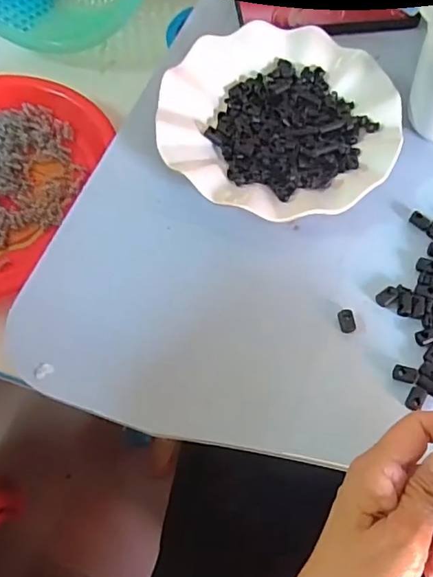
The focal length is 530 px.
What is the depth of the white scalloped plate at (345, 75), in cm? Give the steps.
Edge pixels: (155, 121), (401, 121)
Physical span ≈ 19.3 cm
Apparent span = 401 − 155 = 246 px
Distance = focal length × physical span ÷ apparent span = 530 × 19.3 ÷ 246 = 41.6 cm
